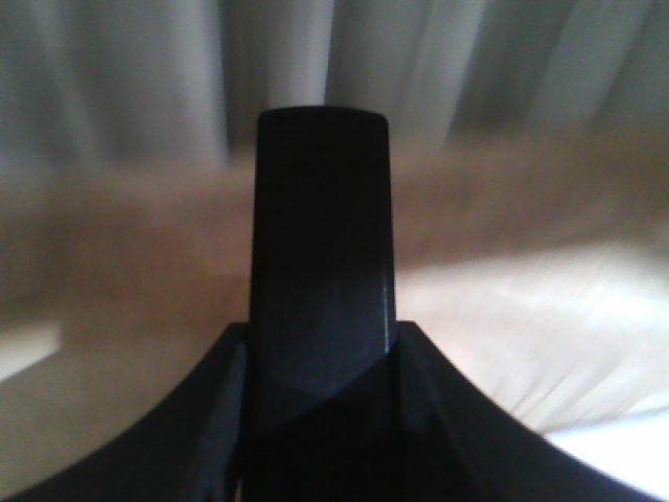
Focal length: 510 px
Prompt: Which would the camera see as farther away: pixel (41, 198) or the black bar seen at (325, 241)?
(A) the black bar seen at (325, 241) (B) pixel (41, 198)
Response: (B)

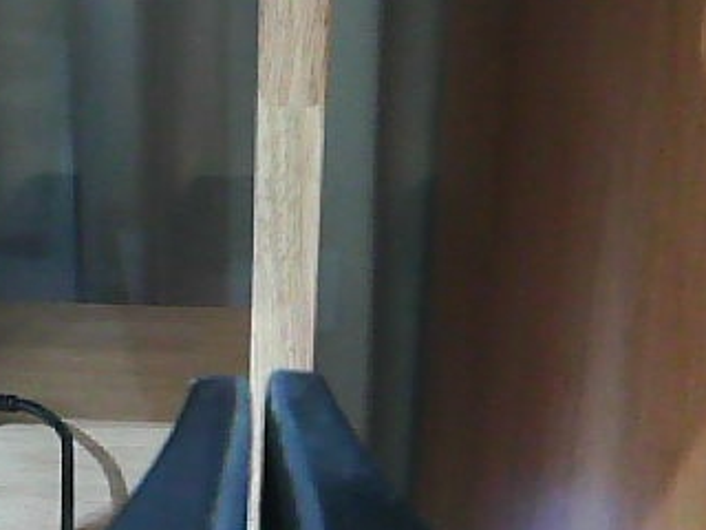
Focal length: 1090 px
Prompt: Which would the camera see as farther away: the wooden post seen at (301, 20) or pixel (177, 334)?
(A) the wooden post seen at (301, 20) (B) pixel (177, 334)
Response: (B)

